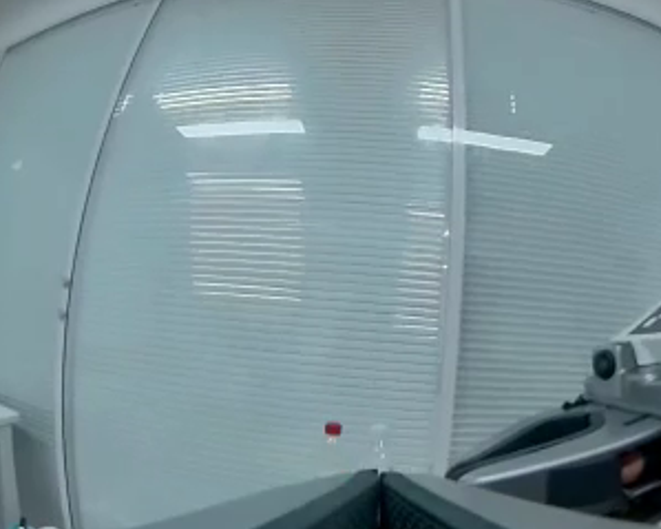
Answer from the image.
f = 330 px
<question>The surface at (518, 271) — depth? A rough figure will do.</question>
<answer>75 cm.</answer>
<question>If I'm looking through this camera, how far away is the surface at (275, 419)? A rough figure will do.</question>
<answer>78 cm.</answer>
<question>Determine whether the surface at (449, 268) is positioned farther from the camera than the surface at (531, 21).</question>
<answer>No.</answer>
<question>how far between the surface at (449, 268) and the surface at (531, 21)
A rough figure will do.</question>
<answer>96 cm.</answer>
